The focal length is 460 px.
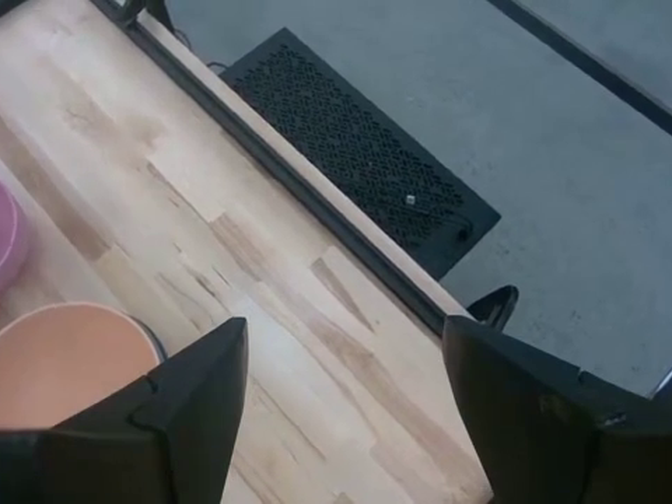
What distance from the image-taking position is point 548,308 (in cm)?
145.7

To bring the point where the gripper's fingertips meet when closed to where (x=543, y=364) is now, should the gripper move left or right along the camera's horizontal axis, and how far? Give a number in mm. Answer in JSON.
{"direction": "right", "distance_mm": 33}

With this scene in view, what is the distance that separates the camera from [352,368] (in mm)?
490

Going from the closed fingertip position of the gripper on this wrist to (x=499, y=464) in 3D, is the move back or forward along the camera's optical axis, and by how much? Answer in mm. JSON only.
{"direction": "back", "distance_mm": 25}

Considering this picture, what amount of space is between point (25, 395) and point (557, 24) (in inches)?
82.90

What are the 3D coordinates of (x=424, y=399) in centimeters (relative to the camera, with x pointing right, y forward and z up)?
(9.3, 48.7, -15.7)

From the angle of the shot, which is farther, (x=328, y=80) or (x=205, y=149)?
(x=328, y=80)

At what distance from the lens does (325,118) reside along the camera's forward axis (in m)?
0.907

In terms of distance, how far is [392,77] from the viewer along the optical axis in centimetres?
168.5

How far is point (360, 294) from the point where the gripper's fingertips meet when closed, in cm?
40.8

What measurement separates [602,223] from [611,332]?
365 millimetres

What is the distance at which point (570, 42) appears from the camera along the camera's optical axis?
1.809m

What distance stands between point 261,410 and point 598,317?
1335mm

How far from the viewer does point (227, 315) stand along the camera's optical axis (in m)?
0.495

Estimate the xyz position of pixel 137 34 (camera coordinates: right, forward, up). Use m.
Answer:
(-0.265, 0.586, 0.291)

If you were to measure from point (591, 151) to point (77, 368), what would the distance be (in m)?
1.746

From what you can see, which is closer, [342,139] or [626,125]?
[342,139]

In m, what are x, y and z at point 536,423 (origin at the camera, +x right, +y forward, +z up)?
(0.031, 0.073, -0.027)

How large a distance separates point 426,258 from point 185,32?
1.391 m

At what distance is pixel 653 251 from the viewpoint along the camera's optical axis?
1555mm

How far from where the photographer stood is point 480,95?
1692 mm

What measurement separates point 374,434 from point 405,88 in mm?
1448

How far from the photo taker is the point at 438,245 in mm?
838

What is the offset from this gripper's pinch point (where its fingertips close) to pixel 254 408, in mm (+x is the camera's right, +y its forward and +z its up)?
(-89, 358, -144)

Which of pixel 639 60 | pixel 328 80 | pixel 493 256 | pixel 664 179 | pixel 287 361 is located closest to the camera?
pixel 287 361

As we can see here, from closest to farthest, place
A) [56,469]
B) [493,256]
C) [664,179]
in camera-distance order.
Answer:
[56,469] < [493,256] < [664,179]

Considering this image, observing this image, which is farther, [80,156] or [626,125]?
[626,125]
